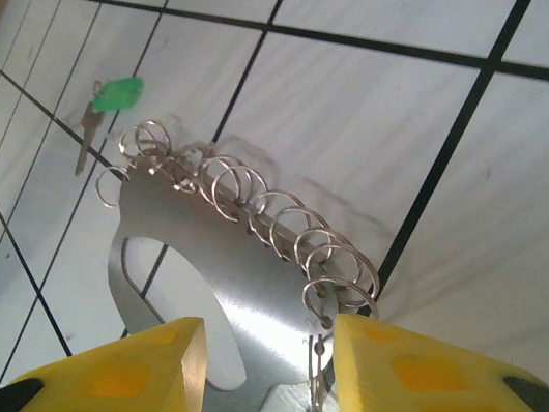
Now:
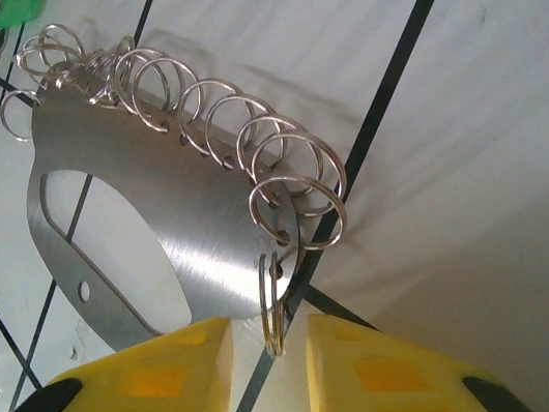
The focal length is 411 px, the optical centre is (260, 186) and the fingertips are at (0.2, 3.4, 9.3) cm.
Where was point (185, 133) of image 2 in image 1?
[252, 226]
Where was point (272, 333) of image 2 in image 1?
[314, 399]
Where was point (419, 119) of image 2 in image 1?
[437, 244]
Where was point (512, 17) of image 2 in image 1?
[509, 178]
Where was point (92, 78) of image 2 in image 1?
[176, 166]
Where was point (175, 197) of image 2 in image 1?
[239, 276]
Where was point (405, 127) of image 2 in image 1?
[426, 249]
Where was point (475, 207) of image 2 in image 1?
[480, 319]
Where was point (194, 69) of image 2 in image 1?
[263, 175]
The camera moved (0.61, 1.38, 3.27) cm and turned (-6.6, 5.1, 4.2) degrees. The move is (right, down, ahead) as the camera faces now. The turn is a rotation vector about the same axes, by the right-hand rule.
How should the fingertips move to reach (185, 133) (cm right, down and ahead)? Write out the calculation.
In image 1: (252, 226)
Lens distortion: small
Without the rotation = (252, 226) rotated by (6.6, -5.1, -4.2) degrees = (217, 180)
Disparity in y = 180 - 133 = 47 px
Pixels from centre = 180 - 186 = -6 px
Depth = (focal length * move down - pixels from centre * move ahead) / disparity = (411 * 1.38 - (-6) * 3.27) / 47 = (567.18 - (-19.62)) / 47 = 586.8 / 47 = 12.5 cm
Right of the camera = (x - centre x) * depth / focal length = (185 - 260) * 12.5 / 411 = -2.3 cm
Down from the camera = (y - centre y) * depth / focal length = (133 - 186) * 12.5 / 411 = -1.6 cm
Offset = (right, down, depth) - fingertips = (-2.3, -1.6, 12.5) - (0.2, 3.4, 9.3) = (-2.5, -5.0, 3.2) cm
Between the fingers? no
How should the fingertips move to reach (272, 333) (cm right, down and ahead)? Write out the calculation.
In image 1: (314, 399)
Lens distortion: small
Without the rotation = (314, 399) rotated by (6.6, -5.1, -4.2) degrees = (288, 338)
Disparity in x = 288 - 272 = 16 px
Pixels from centre = 288 - 260 = 28 px
Depth = (focal length * move right - pixels from centre * move ahead) / disparity = (411 * 0.61 - 28 * 3.27) / 16 = (250.71 - 91.56) / 16 = 159.15 / 16 = 9.9 cm
Right of the camera = (x - centre x) * depth / focal length = (272 - 260) * 9.9 / 411 = 0.3 cm
Down from the camera = (y - centre y) * depth / focal length = (333 - 186) * 9.9 / 411 = 3.5 cm
Offset = (right, down, depth) - fingertips = (0.3, 3.5, 9.9) - (0.2, 3.4, 9.3) = (0.1, 0.1, 0.6) cm
Between the fingers? maybe
